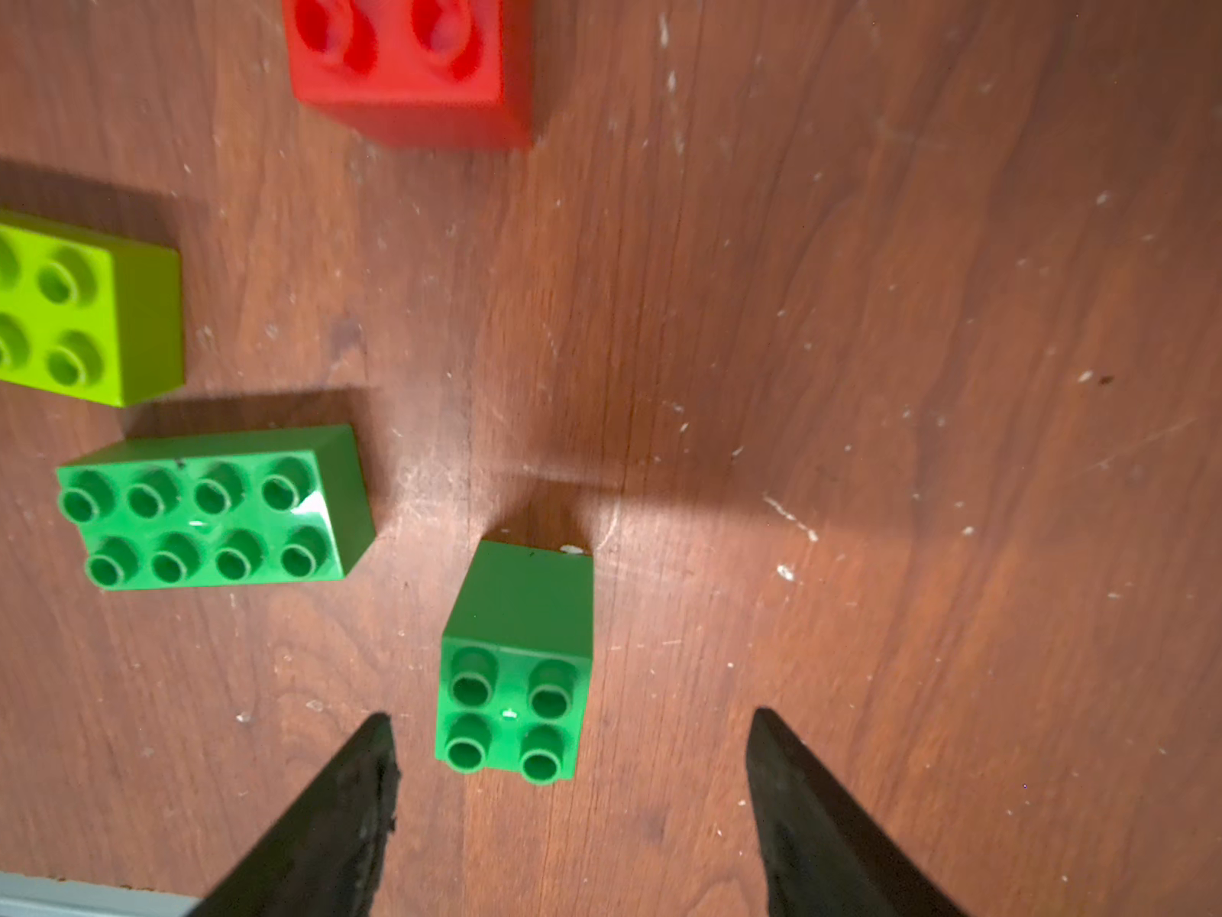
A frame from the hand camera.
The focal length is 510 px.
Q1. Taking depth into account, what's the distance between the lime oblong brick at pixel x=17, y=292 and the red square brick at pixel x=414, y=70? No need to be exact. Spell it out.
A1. four inches

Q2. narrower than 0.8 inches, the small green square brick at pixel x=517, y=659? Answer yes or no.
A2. no

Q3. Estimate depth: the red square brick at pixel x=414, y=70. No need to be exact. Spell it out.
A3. three inches

